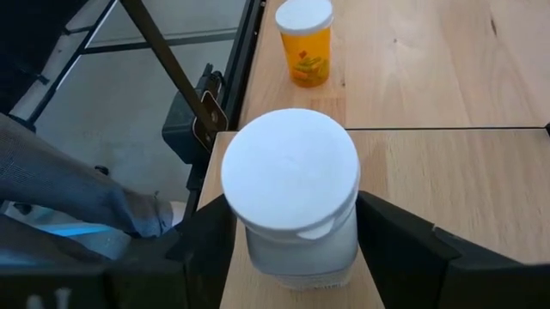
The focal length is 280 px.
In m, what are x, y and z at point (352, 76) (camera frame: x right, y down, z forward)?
(0.075, -0.074, 0.264)

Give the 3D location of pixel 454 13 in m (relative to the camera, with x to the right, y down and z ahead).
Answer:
(0.184, -0.144, 0.280)

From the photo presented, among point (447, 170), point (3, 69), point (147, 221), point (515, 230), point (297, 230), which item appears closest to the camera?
point (297, 230)

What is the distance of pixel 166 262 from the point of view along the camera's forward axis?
5.6cm

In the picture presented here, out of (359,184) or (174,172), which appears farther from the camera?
(174,172)

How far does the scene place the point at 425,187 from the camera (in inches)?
5.86

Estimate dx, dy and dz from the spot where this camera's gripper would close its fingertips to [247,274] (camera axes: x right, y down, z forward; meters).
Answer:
(-0.024, 0.044, 0.034)

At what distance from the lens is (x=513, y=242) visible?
0.418ft

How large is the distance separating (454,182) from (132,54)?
2.16 m

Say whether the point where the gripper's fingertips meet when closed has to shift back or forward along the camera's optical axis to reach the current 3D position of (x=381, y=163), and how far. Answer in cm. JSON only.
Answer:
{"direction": "forward", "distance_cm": 5.2}

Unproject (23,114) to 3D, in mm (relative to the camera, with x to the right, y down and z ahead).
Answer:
(-1650, -258, 1798)

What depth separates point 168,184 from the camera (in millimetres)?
1251

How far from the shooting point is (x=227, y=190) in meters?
0.07

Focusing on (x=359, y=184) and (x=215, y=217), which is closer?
(x=215, y=217)

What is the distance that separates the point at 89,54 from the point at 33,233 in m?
1.84

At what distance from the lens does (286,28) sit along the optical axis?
0.21 metres

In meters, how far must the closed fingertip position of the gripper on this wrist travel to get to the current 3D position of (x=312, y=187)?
0.04

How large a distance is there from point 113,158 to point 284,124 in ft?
5.13

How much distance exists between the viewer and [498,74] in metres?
0.23

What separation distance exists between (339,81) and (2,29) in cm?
253.3

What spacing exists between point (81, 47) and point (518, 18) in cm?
262.7

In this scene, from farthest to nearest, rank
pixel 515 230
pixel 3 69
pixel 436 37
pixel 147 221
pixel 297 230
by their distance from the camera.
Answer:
pixel 3 69 > pixel 147 221 > pixel 436 37 > pixel 515 230 > pixel 297 230

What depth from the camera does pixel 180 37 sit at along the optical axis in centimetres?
190.6

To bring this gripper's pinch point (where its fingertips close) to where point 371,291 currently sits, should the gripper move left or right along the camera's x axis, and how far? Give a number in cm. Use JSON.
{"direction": "right", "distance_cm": 3.5}

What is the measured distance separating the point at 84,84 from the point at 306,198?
7.247 ft

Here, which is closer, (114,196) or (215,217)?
(215,217)

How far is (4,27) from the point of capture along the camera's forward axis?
5.993 ft
